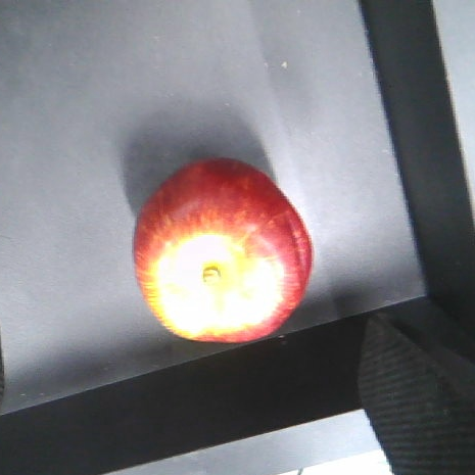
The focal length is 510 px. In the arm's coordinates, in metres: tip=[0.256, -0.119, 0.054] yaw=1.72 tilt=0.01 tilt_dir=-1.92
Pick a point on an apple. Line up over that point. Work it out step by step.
Apple: pixel (224, 244)
Spot straight below the gripper: (183, 246)
Error right in the image ≈ 0.014 m
Error up in the image ≈ 0.002 m
Image right, in the arm's axes = (cos(yaw), sin(yaw)) = (cos(1.72), sin(1.72)) = (-0.149, 0.989)
Image up, in the arm's axes = (-sin(yaw), cos(yaw)) = (-0.989, -0.149)
Move = error right × image right + error up × image up = 0.014 × (-0.149, 0.989) + 0.002 × (-0.989, -0.149) = (-0.004, 0.014) m
Goal = tip + move = (0.256, -0.119) + (-0.004, 0.014) = (0.252, -0.105) m
Distance to move = √((-0.004)² + 0.014²) = 0.015 m
Lined up to begin with (within 0.02 m)? 0.015 < 0.02, so yes
